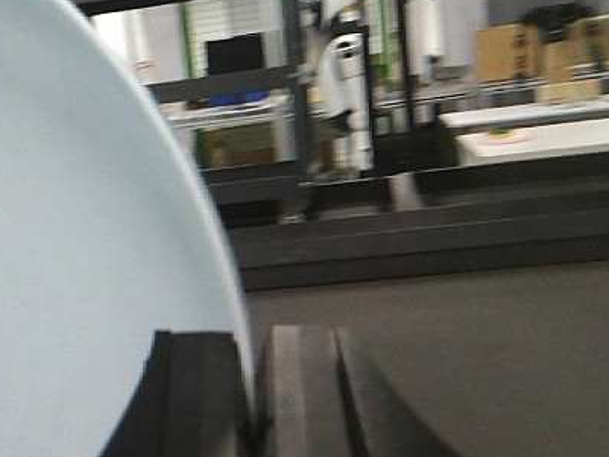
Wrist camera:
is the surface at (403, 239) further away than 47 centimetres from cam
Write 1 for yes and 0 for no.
1
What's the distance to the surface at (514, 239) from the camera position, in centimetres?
The camera is 105.3 centimetres from the surface at (514, 239).
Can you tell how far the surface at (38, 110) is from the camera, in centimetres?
I'd estimate 13.7 centimetres.
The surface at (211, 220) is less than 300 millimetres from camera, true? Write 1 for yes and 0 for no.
1
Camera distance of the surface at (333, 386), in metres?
Depth: 0.096 metres.
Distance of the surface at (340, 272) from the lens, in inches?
Its depth is about 44.2 inches.
